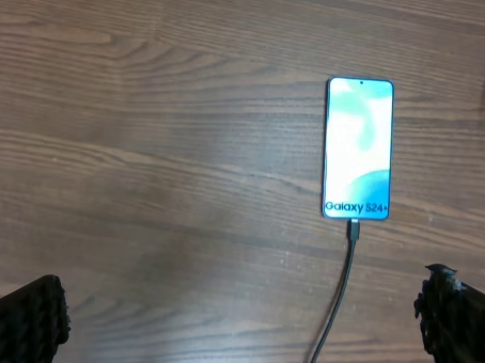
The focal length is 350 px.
Give the lateral move that would center the gripper on the phone located at <358, 132>.

0.139 m to the right

What's the forward offset of the phone located at <358, 132> from the fingertips along the tool axis?

0.293 m

